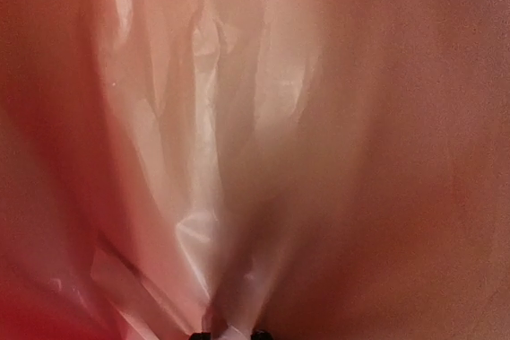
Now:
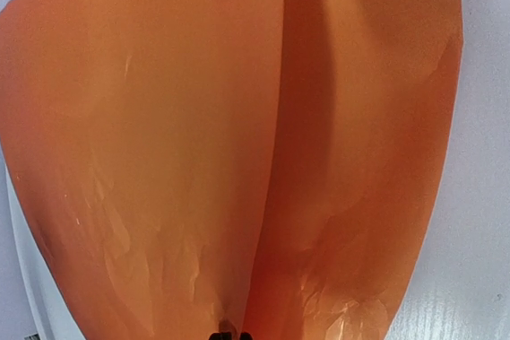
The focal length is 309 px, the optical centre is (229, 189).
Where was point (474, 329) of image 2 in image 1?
out of view
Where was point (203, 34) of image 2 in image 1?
out of view
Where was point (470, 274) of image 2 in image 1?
out of view
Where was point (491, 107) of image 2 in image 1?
out of view
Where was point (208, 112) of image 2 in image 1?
out of view
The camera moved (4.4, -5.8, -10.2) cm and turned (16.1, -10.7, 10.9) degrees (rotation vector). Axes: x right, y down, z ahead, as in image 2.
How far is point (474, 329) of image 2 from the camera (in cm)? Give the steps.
Match in image 1: out of view, so can't triangulate
Depth by eye ~ 8.6 cm
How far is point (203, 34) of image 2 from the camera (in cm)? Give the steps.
Match in image 1: out of view, so can't triangulate
Depth by eye ~ 14.2 cm
